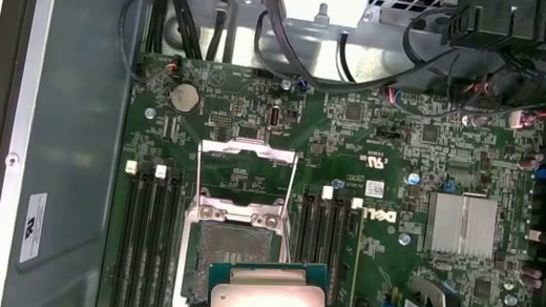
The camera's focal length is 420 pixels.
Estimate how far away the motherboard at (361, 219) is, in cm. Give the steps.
Actual size ≈ 30.1 cm
Opposite edges: (112, 205), (528, 230)
Apparent size = sqrt((528 - 112)^2 + (230 - 205)^2) = 417 px
Depth = focal length * actual size / apparent size = 420 * 30.1 / 417 = 30.3 cm
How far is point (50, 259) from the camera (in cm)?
21.2
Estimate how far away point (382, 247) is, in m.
0.30
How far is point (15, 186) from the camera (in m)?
0.15
